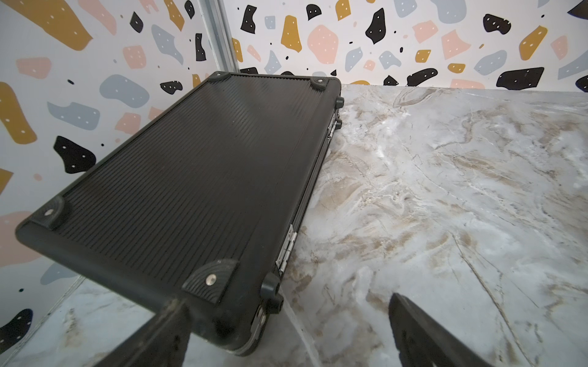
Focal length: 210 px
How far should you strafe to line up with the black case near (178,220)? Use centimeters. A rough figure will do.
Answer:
left: 8 centimeters
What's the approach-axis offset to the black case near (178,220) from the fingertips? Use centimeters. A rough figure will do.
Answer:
7 centimeters
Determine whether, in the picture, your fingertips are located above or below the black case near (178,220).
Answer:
below
